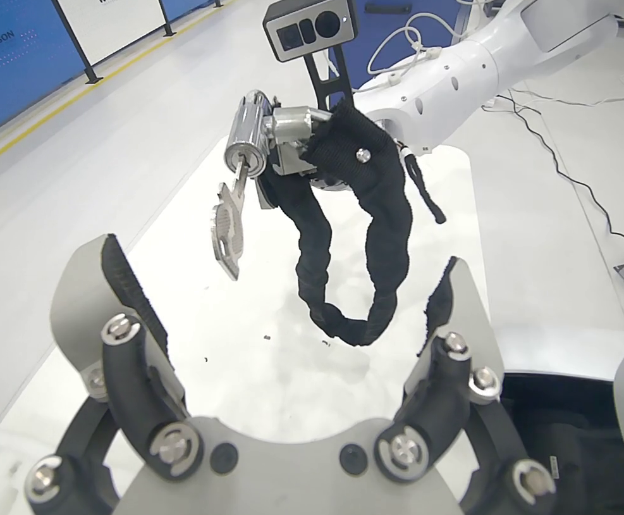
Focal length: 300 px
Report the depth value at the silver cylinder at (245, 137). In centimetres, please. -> 12 centimetres.
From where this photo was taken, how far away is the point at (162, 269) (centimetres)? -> 50 centimetres.
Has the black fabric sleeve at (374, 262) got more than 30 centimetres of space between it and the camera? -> No.
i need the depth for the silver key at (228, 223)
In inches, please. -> 4 inches.
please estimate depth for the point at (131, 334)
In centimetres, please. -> 7 centimetres.
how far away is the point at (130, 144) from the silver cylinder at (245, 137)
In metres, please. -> 2.33 metres.
